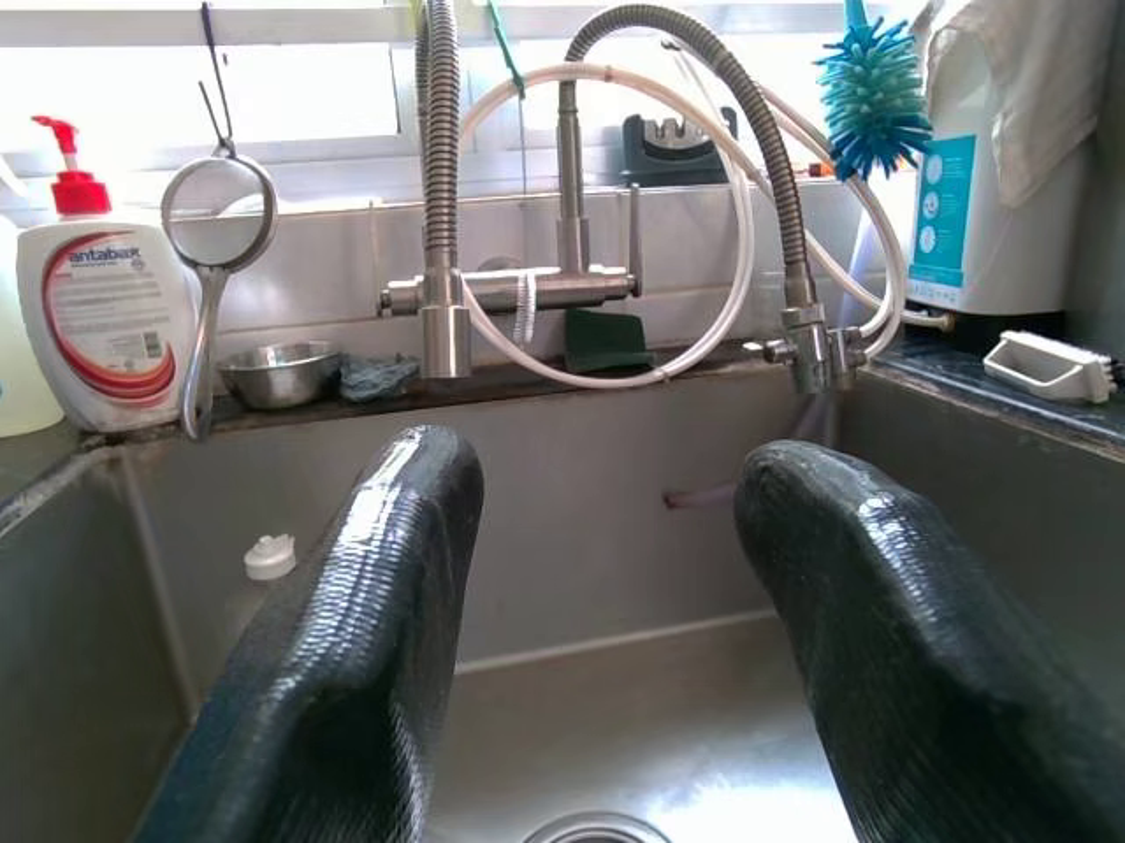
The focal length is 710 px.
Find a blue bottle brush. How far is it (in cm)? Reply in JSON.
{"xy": [874, 90], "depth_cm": 41.1}
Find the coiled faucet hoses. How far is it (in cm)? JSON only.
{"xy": [568, 148], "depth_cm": 48.3}
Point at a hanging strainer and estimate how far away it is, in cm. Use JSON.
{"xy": [222, 222], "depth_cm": 47.8}
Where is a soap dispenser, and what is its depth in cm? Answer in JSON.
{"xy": [97, 309], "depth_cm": 43.6}
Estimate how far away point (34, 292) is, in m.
0.425
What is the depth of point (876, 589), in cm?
6.6
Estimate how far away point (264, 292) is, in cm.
50.5
